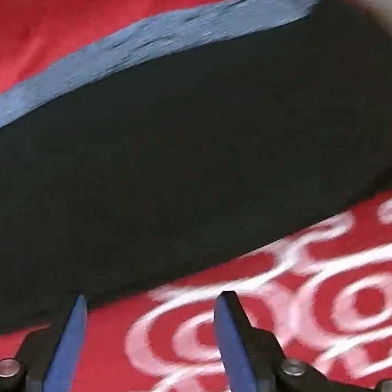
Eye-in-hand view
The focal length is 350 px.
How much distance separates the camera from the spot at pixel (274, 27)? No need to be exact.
22 cm.
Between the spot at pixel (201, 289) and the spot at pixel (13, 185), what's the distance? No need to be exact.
15 cm.
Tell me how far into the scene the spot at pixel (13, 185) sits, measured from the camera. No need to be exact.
22 cm.
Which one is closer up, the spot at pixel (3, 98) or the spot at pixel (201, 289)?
The spot at pixel (201, 289).
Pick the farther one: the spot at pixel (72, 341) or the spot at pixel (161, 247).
The spot at pixel (161, 247).
